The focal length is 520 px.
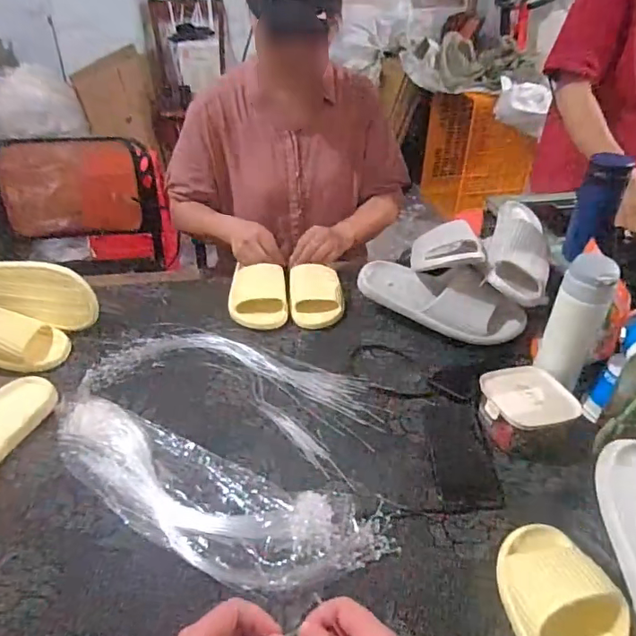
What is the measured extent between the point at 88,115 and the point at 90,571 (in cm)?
231.1

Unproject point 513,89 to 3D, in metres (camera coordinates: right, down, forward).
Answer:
(0.940, -1.099, 2.487)

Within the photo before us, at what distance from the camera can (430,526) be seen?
60.0 centimetres

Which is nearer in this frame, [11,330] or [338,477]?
[338,477]

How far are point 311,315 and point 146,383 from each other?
0.969ft

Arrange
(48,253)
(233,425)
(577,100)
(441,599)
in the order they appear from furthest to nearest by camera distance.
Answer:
(48,253) → (577,100) → (233,425) → (441,599)

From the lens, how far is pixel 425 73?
2596 mm

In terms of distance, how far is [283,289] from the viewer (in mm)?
948

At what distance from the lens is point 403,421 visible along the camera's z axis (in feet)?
2.403

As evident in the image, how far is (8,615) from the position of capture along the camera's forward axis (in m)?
0.512

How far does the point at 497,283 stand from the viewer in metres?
0.814

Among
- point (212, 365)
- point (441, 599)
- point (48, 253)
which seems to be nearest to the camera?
point (441, 599)

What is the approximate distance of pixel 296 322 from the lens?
897 millimetres

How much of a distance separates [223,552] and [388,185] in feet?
2.779

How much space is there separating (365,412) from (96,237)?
1.785 metres

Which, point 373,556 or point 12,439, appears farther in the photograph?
point 12,439

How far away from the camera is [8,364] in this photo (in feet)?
2.480

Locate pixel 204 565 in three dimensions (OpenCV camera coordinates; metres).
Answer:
(-0.119, 0.260, 0.544)

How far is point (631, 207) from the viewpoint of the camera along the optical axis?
3.346ft

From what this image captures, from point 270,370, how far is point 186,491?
0.239 meters

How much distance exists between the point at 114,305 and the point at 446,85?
2.262 m

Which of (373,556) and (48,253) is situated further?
(48,253)

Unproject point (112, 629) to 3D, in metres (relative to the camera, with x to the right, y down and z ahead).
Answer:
(-0.199, 0.301, 0.501)
